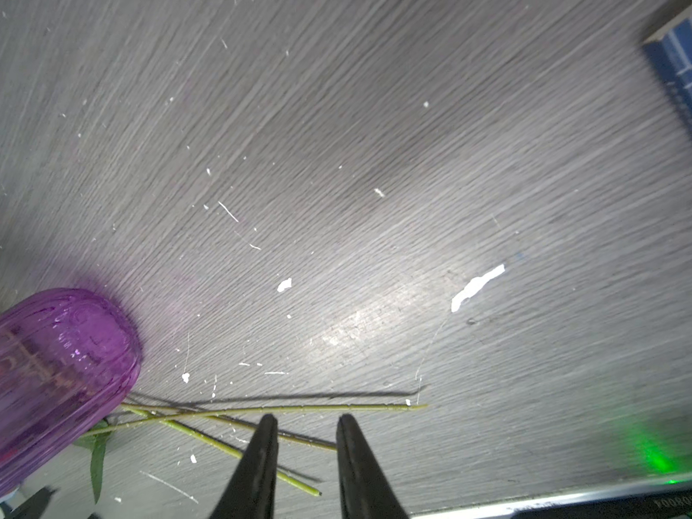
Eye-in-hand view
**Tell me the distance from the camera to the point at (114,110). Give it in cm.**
16.4

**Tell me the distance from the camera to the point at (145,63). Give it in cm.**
15.2

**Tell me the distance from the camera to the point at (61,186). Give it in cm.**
19.0

